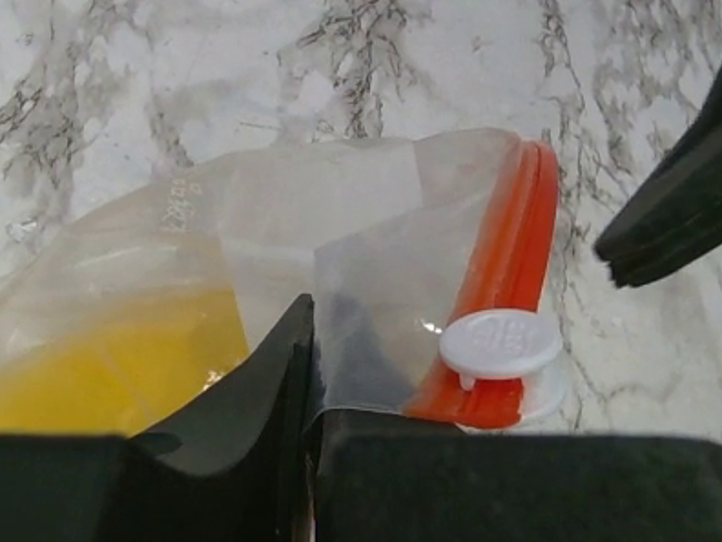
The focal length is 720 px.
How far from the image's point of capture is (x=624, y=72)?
1.534 feet

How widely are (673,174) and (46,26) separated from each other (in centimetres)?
32.3

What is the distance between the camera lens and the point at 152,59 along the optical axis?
0.345 meters

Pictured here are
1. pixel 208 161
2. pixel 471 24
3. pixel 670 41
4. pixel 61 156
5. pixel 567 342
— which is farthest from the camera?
pixel 670 41

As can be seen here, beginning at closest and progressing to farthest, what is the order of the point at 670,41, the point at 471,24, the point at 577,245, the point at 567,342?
the point at 567,342, the point at 577,245, the point at 471,24, the point at 670,41

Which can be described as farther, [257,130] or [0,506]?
[257,130]

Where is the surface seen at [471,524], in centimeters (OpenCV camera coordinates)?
(0.5, 1.1, 3.2)

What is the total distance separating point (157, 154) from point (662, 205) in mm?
279

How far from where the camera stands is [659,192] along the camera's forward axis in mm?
89

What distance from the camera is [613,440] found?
0.112 feet

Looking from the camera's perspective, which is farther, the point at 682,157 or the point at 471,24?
the point at 471,24

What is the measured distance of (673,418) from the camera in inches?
14.75

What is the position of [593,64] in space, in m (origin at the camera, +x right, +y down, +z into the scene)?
(0.152, -0.135, 0.459)

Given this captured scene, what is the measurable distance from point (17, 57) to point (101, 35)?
40 mm

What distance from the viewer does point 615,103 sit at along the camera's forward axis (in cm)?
45.2

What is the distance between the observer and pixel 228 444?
7.5cm

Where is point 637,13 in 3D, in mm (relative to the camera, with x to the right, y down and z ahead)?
(197, -183, 496)

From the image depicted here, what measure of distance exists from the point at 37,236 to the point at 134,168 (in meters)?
0.052

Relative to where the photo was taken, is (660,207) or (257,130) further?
(257,130)

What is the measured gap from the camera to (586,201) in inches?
16.16

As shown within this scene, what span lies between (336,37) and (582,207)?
6.68 inches

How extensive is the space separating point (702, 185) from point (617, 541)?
62 millimetres

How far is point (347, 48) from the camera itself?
1.282 feet
